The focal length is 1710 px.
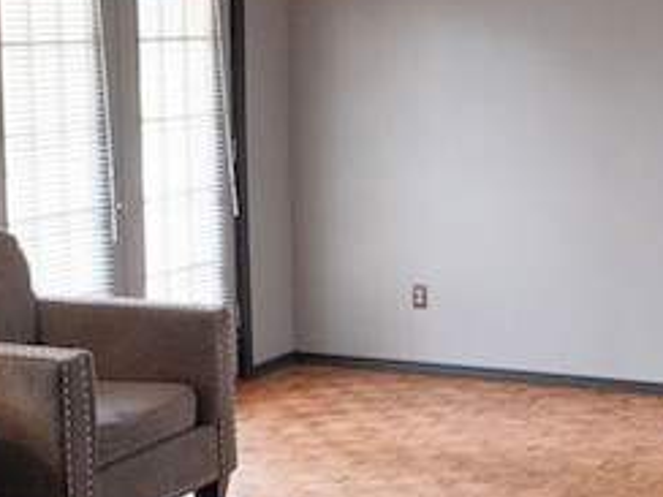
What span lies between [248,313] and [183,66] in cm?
112

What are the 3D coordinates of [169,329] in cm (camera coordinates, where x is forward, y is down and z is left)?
(499, 24, 47)

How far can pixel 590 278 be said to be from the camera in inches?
270

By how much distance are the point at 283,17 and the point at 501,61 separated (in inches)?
38.4

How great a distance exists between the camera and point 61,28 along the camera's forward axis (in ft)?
18.9

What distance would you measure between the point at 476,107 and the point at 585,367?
1150mm

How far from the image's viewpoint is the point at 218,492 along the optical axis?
5.12m

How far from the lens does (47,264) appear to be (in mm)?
5782

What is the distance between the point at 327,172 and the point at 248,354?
856mm

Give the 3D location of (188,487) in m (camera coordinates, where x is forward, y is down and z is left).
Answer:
(4.92, 0.69, 0.41)

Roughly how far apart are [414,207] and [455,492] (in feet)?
6.73

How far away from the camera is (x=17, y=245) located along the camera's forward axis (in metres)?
5.24

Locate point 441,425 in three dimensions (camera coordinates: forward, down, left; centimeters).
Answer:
(627, 65, -41)

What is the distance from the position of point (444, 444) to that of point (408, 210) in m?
1.46

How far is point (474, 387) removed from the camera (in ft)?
22.9

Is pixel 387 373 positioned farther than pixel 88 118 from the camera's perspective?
Yes

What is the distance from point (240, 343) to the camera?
7.06 meters

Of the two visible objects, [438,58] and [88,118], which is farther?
[438,58]

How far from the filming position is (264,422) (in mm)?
6348

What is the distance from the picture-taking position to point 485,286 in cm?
707
